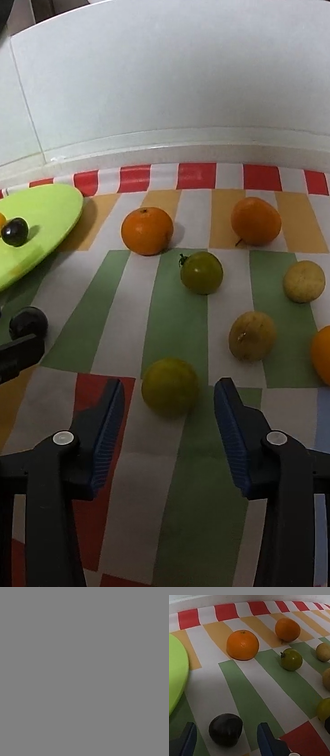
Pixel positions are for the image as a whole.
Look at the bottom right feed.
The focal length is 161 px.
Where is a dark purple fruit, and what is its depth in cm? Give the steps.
Pixel: (225, 729)
Opposite edges: (218, 745), (231, 714)
Size in pixels = sqrt((231 - 218)^2 + (745 - 714)^2) = 34 px
Physical size ≈ 2.7 cm
Distance from the camera = focal length * physical size / size in pixels = 161 * 2.7 / 34 = 12.8 cm
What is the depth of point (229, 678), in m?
0.183
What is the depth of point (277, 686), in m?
0.176
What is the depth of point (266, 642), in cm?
23.3
